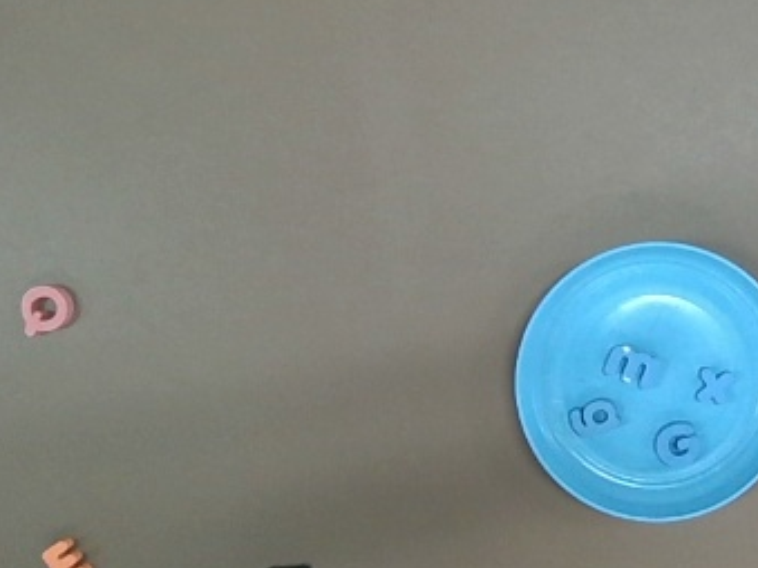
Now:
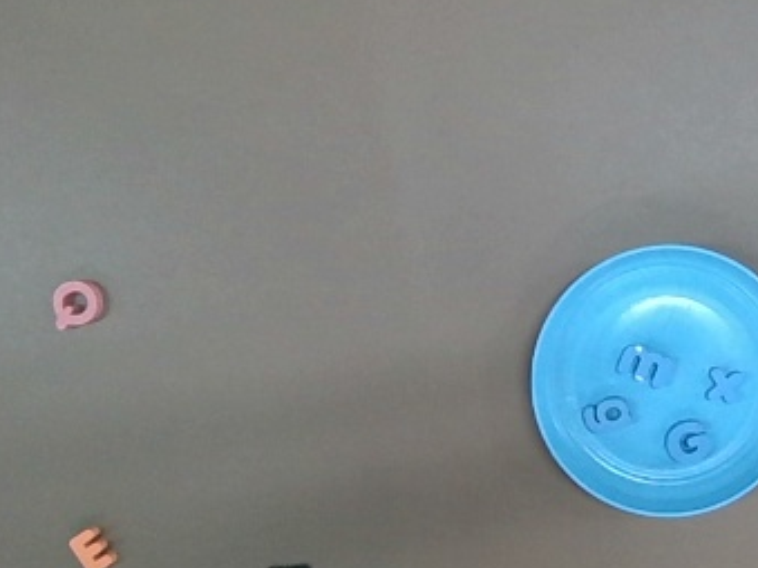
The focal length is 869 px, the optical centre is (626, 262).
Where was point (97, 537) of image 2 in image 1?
[71, 549]
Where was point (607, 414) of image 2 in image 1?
[594, 417]
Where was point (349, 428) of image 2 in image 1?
[329, 434]
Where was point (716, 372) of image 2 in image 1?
[706, 372]
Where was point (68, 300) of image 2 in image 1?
[36, 306]
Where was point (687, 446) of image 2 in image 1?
[677, 448]
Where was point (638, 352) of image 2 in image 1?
[625, 352]
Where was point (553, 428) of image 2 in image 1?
[539, 431]
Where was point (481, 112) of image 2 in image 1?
[461, 107]
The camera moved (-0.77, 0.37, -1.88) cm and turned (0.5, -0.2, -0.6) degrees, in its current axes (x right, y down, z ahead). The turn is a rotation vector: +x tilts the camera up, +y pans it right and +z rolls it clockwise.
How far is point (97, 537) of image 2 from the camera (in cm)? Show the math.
Same point in image 1: (71, 549)
Lens distortion: too large to triangulate
Depth ~ 64.0 cm
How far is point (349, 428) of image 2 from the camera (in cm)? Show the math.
Same point in image 1: (329, 434)
Lens distortion: small
Corrected for the turn = (329, 434) rotated by (-0.5, 0.2, 0.6) degrees = (330, 439)
Disparity in x = 330 - 349 = -19 px
Pixels from centre = 330 - 626 = -296 px
Depth = (focal length * move right - pixels from centre * move ahead) / disparity = (869 * (-0.77) - (-296) * (-1.88)) / (-19) = (-669.13 - 556.48) / (-19) = -1225.61 / (-19) = 64.5 cm
